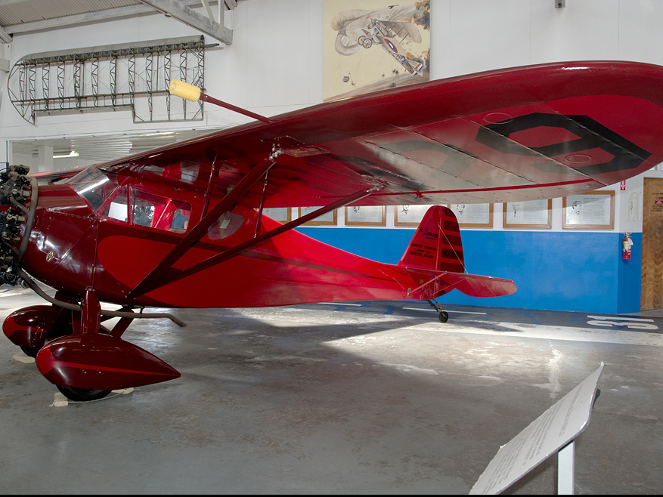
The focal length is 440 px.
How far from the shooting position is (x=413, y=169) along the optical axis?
10.7ft

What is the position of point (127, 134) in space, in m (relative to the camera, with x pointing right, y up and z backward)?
(-4.73, 2.63, -10.07)

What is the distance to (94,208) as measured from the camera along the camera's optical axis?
3592 mm

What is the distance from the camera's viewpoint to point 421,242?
633 centimetres

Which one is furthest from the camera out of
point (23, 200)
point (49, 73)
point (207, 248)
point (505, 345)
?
point (49, 73)

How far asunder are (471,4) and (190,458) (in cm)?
837

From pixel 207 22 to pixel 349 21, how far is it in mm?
2803

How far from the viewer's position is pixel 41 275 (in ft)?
11.1

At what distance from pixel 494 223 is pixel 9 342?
7605mm

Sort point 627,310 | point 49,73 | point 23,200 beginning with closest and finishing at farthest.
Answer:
point 23,200 → point 627,310 → point 49,73

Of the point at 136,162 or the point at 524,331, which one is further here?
the point at 524,331

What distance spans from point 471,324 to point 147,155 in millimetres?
4963

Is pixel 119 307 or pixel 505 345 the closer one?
pixel 505 345

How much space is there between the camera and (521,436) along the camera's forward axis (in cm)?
174

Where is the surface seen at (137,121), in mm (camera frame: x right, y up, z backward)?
(-4401, 2878, -9897)

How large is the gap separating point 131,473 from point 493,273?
7.07 m

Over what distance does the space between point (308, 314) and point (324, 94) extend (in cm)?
437

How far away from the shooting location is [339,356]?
15.5ft

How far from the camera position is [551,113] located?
6.72 ft

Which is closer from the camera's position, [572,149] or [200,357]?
[572,149]

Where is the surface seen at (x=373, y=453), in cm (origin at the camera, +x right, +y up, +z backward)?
(25, -123, -266)

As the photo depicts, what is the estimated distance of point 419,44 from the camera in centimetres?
801

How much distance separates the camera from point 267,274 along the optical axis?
4.71 metres
